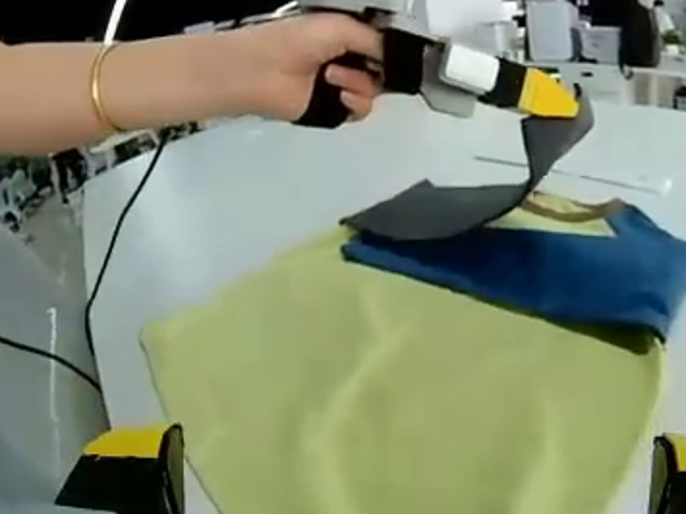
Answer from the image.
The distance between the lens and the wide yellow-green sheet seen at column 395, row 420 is 21.2 cm.
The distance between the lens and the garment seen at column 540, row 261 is 30.2 cm.
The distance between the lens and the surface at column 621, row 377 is 18.0 cm.
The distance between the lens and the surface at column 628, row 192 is 39.0 cm.
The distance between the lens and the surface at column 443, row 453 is 18.5 cm.
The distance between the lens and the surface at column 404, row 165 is 61.7 cm.
